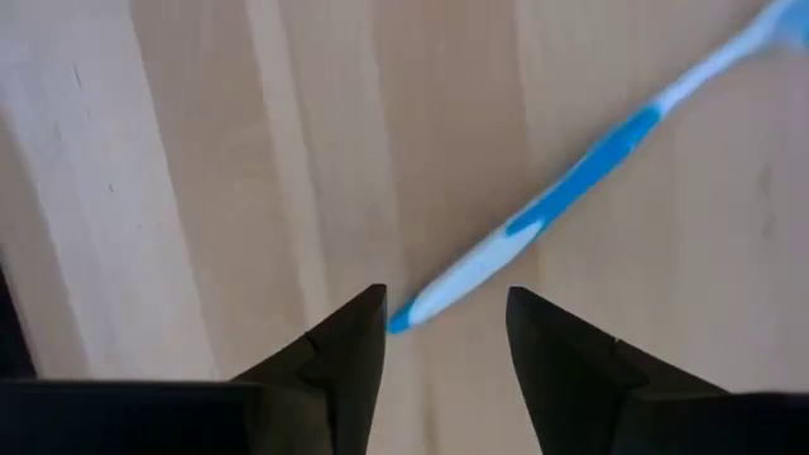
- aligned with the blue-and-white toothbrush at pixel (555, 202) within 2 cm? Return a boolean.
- false
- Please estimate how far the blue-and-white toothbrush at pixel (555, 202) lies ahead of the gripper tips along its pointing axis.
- About 3.9 cm along the axis.
